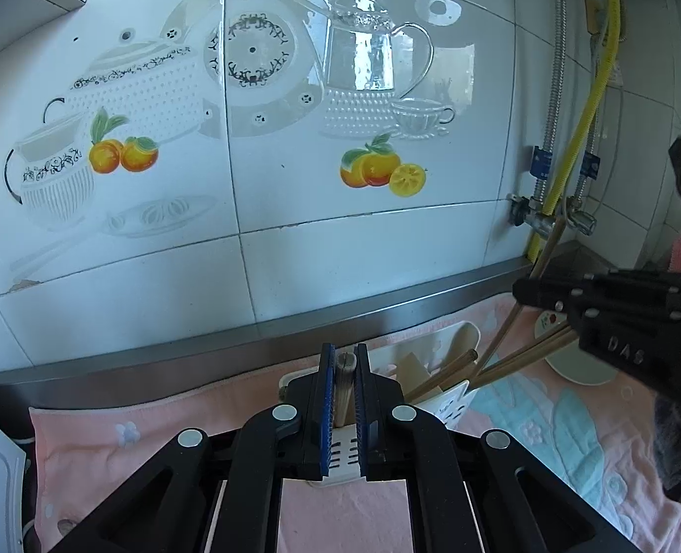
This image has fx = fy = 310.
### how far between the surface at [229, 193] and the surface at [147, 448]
0.312 m

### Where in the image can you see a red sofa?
No red sofa visible

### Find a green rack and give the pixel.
Not in view

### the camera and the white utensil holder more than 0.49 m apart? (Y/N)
N

